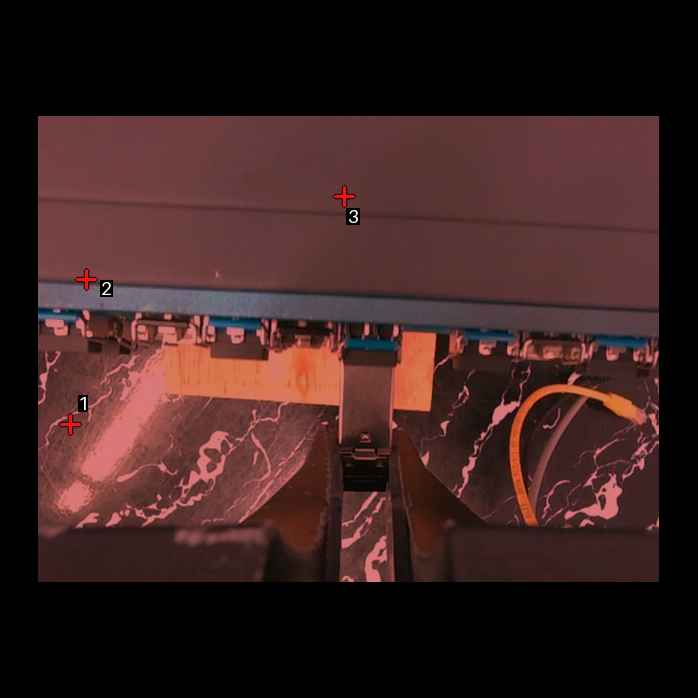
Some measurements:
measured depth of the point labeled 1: 41.0 cm.
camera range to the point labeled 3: 9.6 cm.
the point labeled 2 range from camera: 9.7 cm.
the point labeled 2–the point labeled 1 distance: 36.9 cm.
